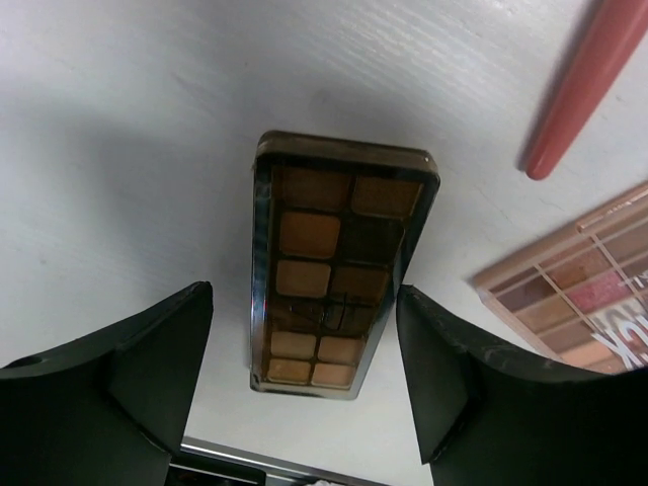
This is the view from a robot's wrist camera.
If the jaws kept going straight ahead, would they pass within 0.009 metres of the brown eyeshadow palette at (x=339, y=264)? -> No.
